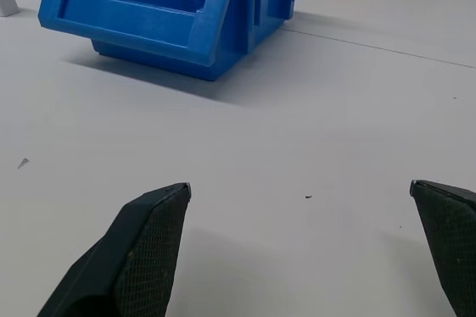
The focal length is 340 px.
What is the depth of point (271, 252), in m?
0.124
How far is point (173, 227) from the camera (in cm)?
8.7
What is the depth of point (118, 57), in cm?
23.3
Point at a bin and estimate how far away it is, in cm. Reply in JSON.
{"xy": [170, 10], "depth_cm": 18.6}
